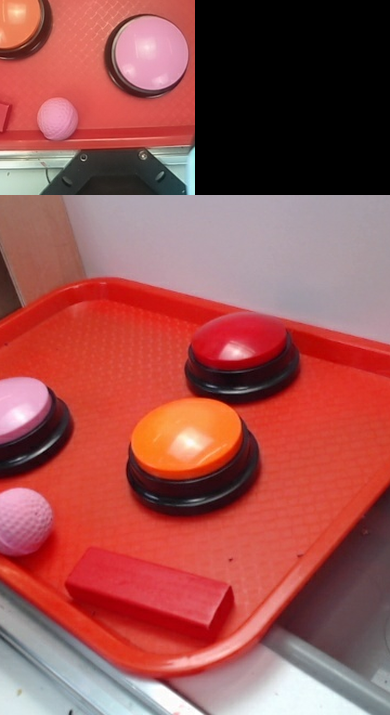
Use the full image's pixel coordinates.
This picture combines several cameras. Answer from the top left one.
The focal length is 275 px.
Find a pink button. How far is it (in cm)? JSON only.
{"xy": [149, 53], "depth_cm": 25.8}
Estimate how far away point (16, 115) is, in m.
0.285
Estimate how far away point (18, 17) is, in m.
0.260
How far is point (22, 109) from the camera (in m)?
0.286
